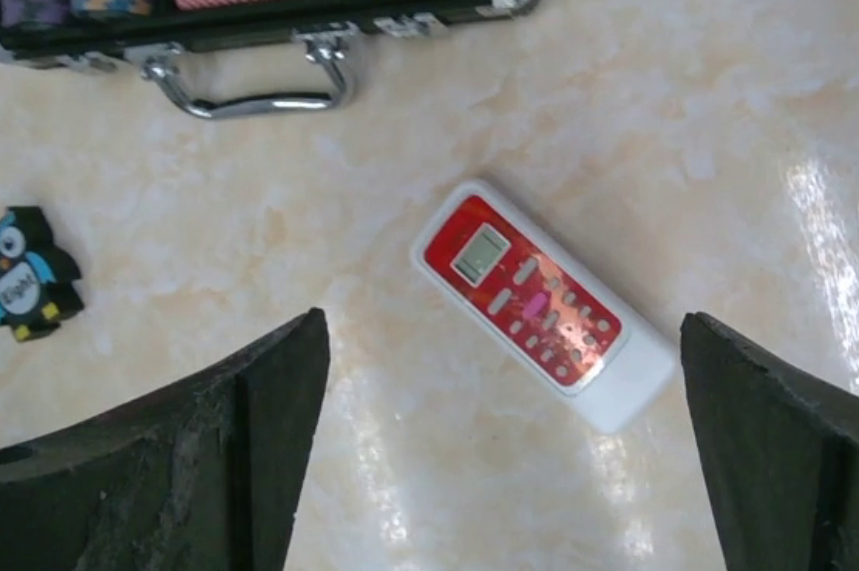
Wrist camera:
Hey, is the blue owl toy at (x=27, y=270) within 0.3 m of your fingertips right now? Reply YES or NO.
NO
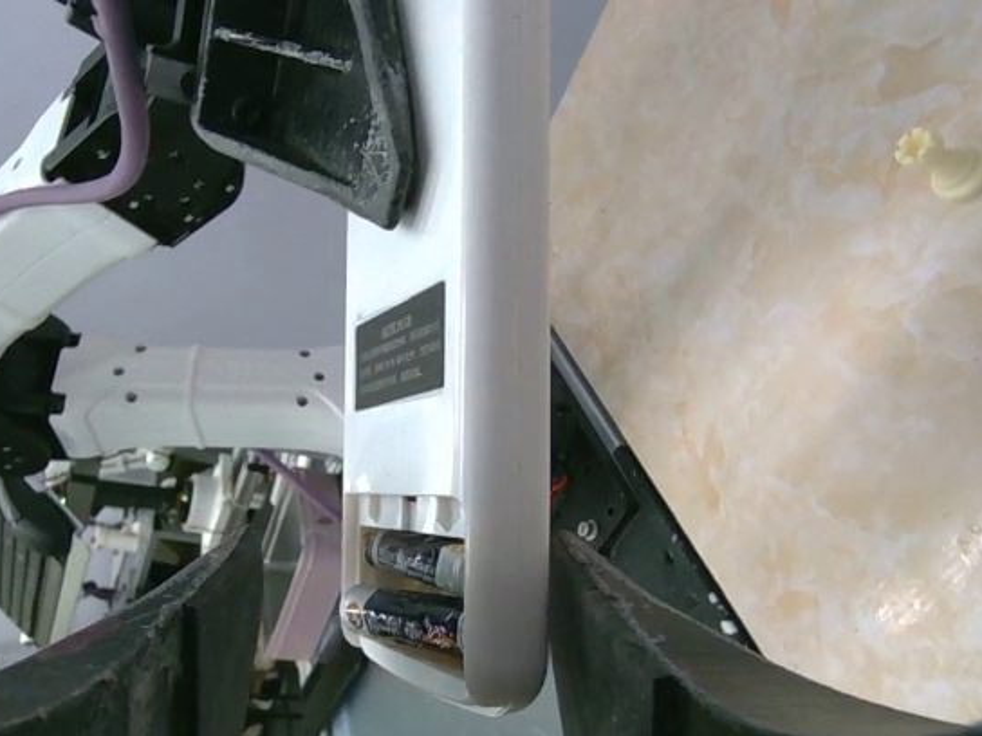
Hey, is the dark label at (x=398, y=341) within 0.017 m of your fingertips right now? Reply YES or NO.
NO
